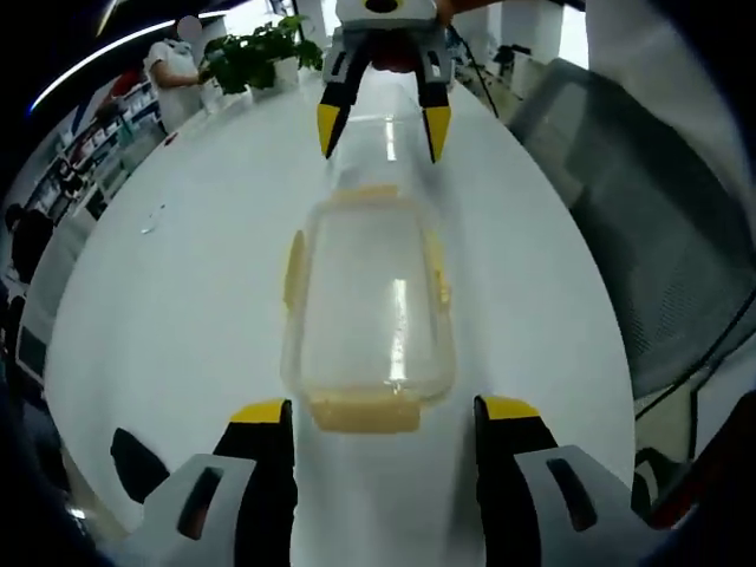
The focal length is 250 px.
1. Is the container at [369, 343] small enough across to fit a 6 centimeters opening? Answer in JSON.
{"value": false}
